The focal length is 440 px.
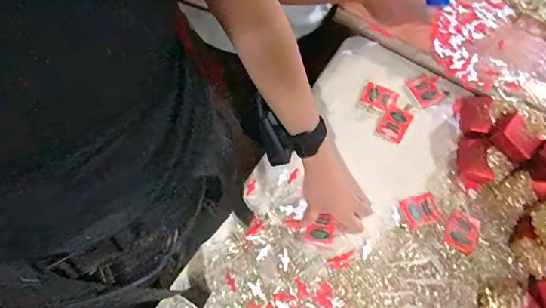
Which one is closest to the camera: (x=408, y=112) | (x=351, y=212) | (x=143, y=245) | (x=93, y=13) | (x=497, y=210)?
(x=93, y=13)

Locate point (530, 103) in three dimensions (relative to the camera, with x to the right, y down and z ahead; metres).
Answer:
(0.439, -0.085, 0.750)

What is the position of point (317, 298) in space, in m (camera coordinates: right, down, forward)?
(0.063, 0.206, 0.628)

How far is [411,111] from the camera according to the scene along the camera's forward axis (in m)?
0.760

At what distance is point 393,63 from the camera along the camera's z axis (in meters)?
0.795

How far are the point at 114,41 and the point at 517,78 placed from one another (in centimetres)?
71.9

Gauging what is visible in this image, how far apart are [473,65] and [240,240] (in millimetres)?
513

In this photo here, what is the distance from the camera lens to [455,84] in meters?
0.771

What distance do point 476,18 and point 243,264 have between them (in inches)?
24.55

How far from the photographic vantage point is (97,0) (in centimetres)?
29.9

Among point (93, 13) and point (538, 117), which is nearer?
point (93, 13)

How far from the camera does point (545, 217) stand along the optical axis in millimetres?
622

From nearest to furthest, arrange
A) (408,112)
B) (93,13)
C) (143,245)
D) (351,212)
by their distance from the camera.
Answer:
(93,13)
(143,245)
(351,212)
(408,112)

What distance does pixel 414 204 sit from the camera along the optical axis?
0.689 m

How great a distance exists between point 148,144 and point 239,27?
0.501 feet

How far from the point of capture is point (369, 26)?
2.639 ft

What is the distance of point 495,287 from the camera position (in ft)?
2.046

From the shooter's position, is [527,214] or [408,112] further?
[408,112]

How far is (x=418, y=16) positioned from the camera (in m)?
0.680

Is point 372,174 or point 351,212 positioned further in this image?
point 372,174

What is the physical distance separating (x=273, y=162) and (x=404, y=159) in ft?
0.807

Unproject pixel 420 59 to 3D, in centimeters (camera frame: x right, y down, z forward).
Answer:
(26.6, -17.1, 79.4)

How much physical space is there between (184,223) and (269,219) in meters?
0.270
